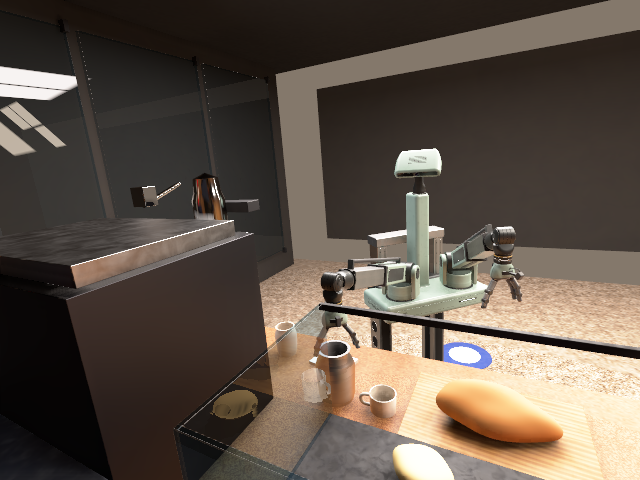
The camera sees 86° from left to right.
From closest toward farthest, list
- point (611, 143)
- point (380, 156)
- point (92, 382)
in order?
point (92, 382)
point (611, 143)
point (380, 156)

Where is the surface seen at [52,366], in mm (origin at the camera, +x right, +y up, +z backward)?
(-575, -272, -743)

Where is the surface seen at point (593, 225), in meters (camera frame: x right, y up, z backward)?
(4.418, 0.234, -5.580)

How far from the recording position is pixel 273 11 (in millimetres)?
3364

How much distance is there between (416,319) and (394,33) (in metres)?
4.392

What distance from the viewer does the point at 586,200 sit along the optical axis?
18.190 ft

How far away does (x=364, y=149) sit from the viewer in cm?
703.2

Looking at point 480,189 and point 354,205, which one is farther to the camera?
point 354,205

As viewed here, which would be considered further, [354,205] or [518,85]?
[354,205]

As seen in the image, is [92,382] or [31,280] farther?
[31,280]

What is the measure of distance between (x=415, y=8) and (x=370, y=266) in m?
3.345

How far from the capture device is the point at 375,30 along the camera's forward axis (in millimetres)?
4099

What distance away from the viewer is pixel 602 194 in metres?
5.432

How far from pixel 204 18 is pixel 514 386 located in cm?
392.0

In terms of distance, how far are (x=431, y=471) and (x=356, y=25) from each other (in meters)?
4.274

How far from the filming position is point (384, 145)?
6825mm

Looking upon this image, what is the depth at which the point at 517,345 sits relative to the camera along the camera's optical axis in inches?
124.45

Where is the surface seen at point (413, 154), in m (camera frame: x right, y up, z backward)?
(0.461, 0.422, -1.704)

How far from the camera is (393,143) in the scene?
6736mm

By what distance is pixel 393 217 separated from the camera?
7.091 m

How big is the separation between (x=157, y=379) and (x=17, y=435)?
40.7 cm

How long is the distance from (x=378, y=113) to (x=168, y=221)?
6.278 m

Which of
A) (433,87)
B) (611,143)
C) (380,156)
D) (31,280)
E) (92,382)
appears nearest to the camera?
(92,382)
